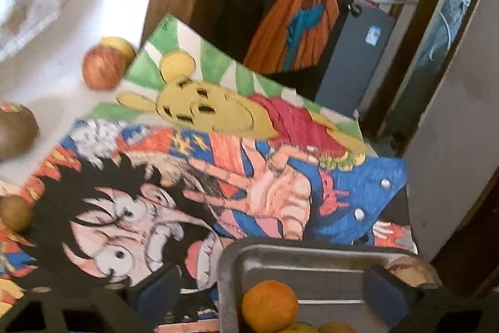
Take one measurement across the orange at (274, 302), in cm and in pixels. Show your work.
Real size ~ 3.8 cm
Edge pixels: (244, 322), (293, 291)
Size in pixels = sqrt((293 - 244)**2 + (322 - 291)**2) = 58 px
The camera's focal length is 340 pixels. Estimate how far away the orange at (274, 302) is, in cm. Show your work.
Depth = focal length * real size / size in pixels = 340 * 3.8 / 58 = 22.3 cm
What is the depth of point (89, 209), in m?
0.246
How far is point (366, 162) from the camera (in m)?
0.357
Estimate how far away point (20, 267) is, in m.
0.180
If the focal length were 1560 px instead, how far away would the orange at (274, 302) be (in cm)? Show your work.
Depth = focal length * real size / size in pixels = 1560 * 3.8 / 58 = 102.2 cm
